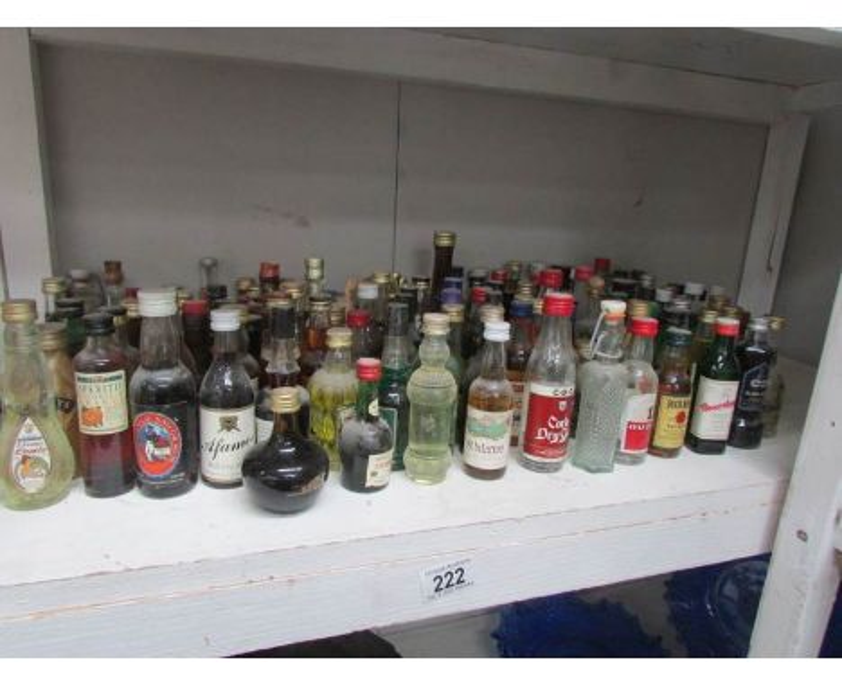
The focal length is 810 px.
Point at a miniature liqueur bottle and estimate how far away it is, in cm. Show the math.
Position in the image: (162, 403)
Opposite edges: (157, 290), (168, 495)
Size in the image = √((168 − 157)² + (495 − 290)²) = 205 px
Real size ≈ 11.9 cm
Depth = focal length × real size / size in the image = 810 × 11.9 / 205 = 47.0 cm
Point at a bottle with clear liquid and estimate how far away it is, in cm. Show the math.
Position in the image: (430, 405)
Opposite edges: (425, 482), (438, 313)
Size in the image = √((438 − 425)² + (482 − 313)²) = 169 px
Real size ≈ 10.7 cm
Depth = focal length × real size / size in the image = 810 × 10.7 / 169 = 51.3 cm
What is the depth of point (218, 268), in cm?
69.1
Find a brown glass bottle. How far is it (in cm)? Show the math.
Position in the image: (103, 410)
Opposite edges: (98, 313), (110, 495)
Size in the image = √((110 − 98)² + (495 − 313)²) = 182 px
Real size ≈ 10.4 cm
Depth = focal length × real size / size in the image = 810 × 10.4 / 182 = 46.3 cm
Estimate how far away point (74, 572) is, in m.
0.41
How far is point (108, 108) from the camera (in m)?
0.63
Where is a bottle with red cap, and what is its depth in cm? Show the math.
Position in the image: (549, 389)
Opposite edges: (540, 472), (560, 294)
Size in the image = √((560 − 540)² + (472 − 294)²) = 179 px
Real size ≈ 11.6 cm
Depth = focal length × real size / size in the image = 810 × 11.6 / 179 = 52.5 cm
